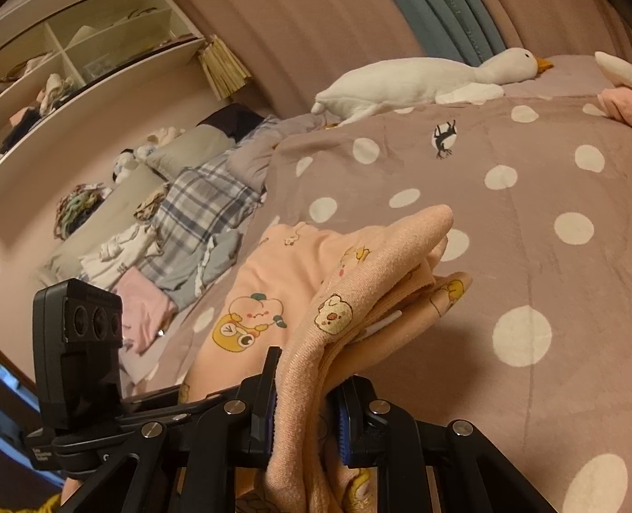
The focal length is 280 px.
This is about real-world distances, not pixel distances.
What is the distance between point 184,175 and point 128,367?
0.694 metres

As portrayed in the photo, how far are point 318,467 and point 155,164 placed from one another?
1.303 metres

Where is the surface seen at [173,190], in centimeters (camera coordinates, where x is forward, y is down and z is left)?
(85.9, -24.3, 49.6)

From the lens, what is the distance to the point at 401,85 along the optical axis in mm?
594

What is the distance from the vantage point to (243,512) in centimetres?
6.3

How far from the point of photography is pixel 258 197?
0.976 meters

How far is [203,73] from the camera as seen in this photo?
129.4cm

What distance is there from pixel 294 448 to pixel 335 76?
4.817 feet

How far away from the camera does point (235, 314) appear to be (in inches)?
6.83

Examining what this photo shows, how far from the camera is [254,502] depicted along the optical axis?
0.064m

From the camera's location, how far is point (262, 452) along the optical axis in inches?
2.47

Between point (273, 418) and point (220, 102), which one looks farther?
point (220, 102)

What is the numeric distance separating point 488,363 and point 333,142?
583 millimetres

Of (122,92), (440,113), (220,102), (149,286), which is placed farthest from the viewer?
(220,102)

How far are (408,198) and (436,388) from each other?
1.222ft

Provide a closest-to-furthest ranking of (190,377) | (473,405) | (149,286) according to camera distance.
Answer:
(190,377)
(473,405)
(149,286)

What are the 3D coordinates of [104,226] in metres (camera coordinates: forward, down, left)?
(0.808, -0.139, 0.789)

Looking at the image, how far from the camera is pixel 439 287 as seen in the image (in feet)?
0.340

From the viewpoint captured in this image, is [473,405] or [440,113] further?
[440,113]

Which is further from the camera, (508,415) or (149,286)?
(149,286)

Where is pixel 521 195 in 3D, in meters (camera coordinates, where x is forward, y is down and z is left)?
(0.332, -0.105, -0.319)

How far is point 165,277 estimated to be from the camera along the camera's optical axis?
726mm

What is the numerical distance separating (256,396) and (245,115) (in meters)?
1.480
